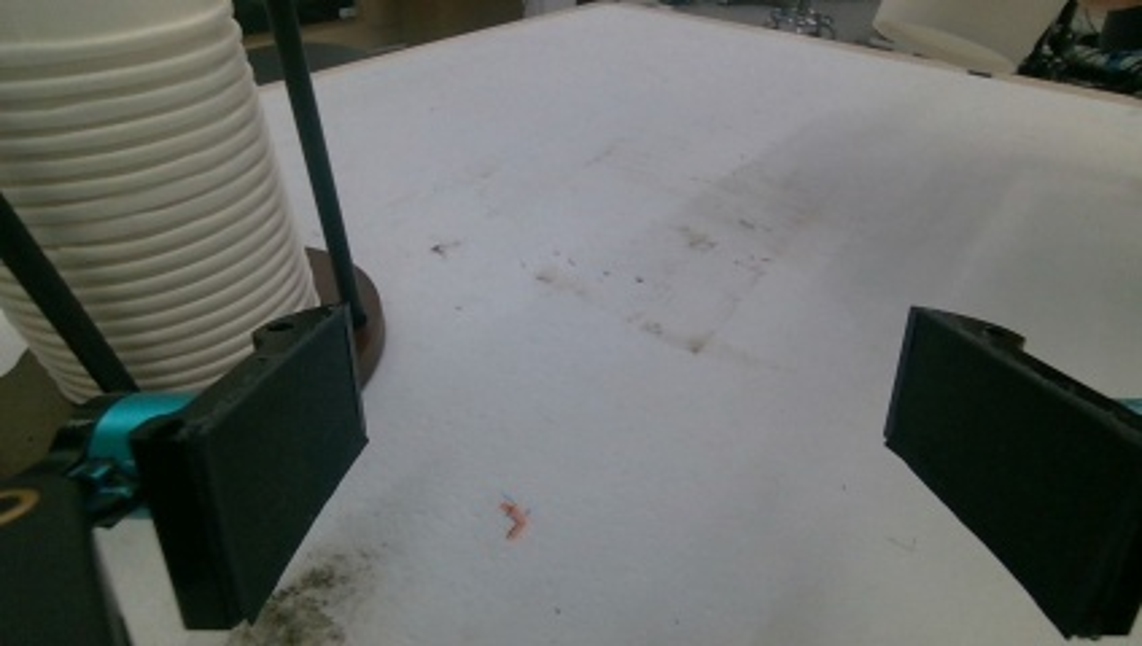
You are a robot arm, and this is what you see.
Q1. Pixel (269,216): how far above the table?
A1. 5.4 centimetres

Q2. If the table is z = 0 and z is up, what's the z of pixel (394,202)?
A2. 0.0 centimetres

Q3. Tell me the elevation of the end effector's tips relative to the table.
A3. 6.0 centimetres

